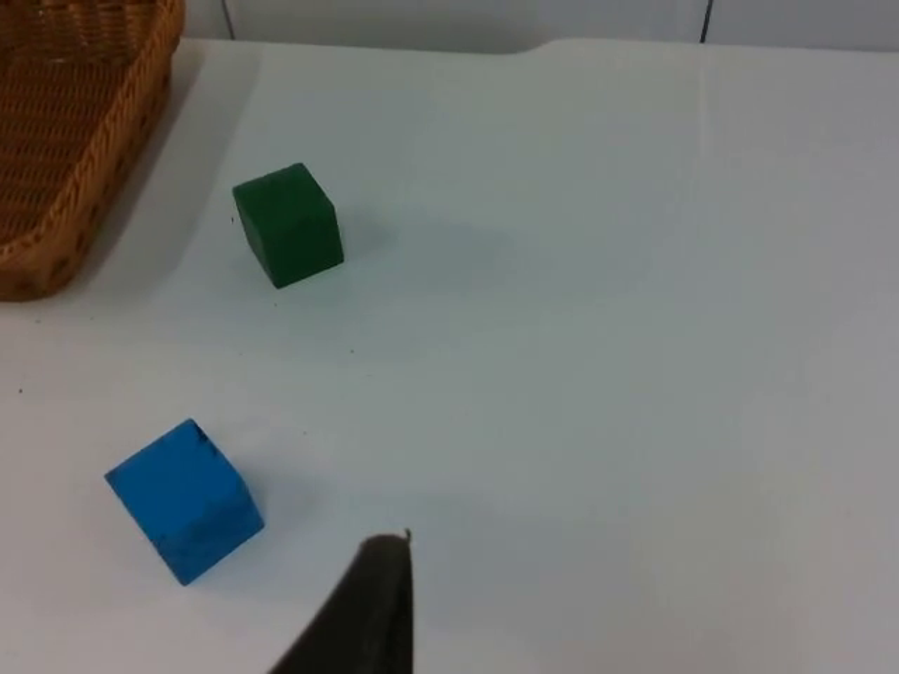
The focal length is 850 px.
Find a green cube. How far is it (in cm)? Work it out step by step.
Position in the image: (287, 223)
Opposite edges: (271, 173), (310, 276)
Size in pixels = √((310 - 271)² + (276 - 173)²) = 110 px
Physical size ≈ 6.8 cm
Distance from the camera = focal length × physical size / size in pixels = 850 × 6.8 / 110 = 52.5 cm
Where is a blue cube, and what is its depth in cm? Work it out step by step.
Position in the image: (183, 499)
Opposite edges: (149, 445), (227, 553)
Size in pixels = √((227 - 149)² + (553 - 445)²) = 133 px
Physical size ≈ 6.7 cm
Distance from the camera = focal length × physical size / size in pixels = 850 × 6.7 / 133 = 42.8 cm
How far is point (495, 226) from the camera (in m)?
0.58
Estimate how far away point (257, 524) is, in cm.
43.8
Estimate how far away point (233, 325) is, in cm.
53.1
